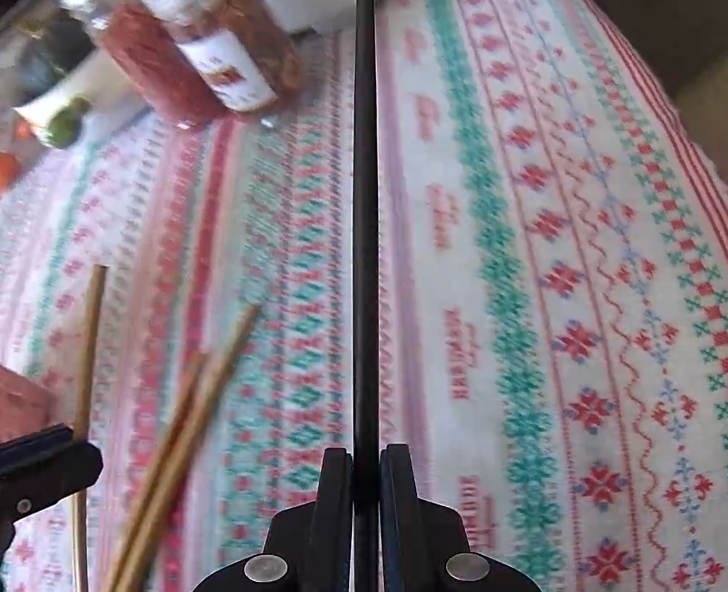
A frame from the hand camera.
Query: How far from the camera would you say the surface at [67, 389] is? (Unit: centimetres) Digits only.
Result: 29.8
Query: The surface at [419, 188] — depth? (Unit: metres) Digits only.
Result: 0.268
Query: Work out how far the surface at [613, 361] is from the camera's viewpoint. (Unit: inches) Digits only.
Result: 7.5
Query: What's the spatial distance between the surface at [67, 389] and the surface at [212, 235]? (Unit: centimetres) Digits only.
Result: 13.7
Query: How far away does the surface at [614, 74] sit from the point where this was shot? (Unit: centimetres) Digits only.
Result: 25.7
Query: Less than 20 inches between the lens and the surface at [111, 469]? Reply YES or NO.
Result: YES
